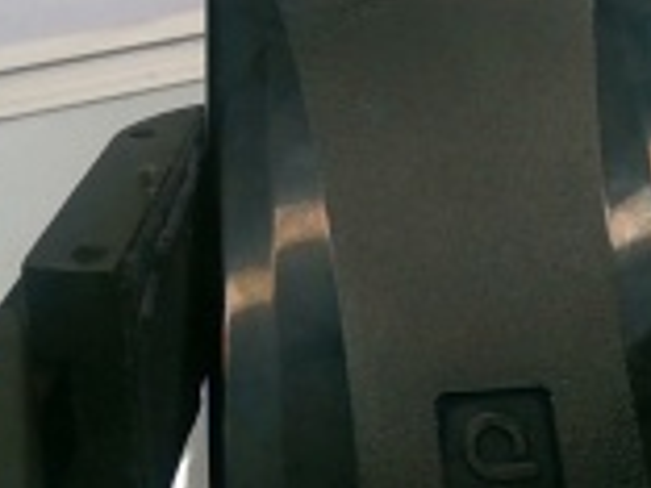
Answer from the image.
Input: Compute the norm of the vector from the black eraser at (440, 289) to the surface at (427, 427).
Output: 0.5 inches
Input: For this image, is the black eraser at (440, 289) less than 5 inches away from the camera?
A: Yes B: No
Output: A
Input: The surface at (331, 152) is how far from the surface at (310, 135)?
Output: 0.1 inches
